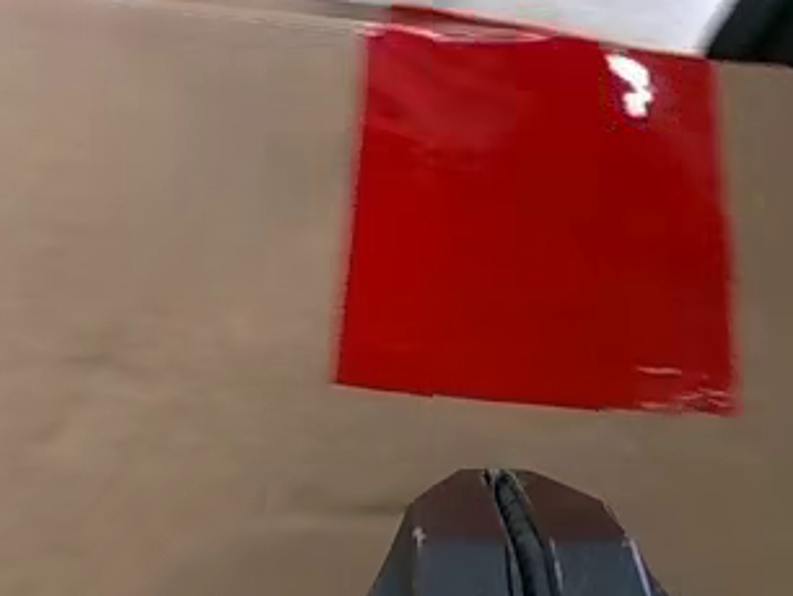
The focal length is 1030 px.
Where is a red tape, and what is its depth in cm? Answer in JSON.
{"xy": [540, 216], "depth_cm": 11.3}
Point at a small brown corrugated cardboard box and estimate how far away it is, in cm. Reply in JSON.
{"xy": [89, 511], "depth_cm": 9.8}
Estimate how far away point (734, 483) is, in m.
0.105
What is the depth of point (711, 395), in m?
0.108
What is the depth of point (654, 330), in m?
0.109
